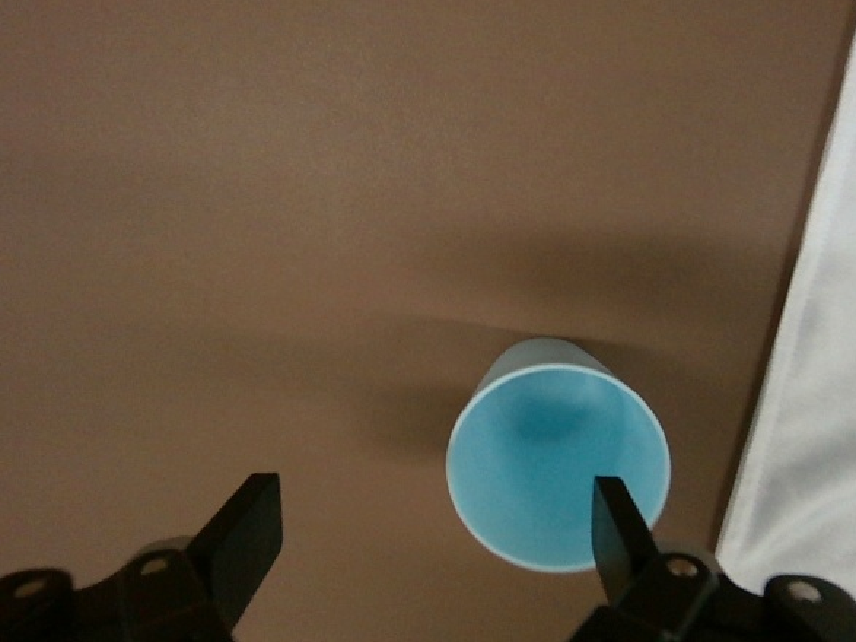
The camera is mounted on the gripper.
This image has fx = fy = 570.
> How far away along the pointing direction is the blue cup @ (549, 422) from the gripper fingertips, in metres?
~0.112 metres
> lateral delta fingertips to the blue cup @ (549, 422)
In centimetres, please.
4.8 centimetres right
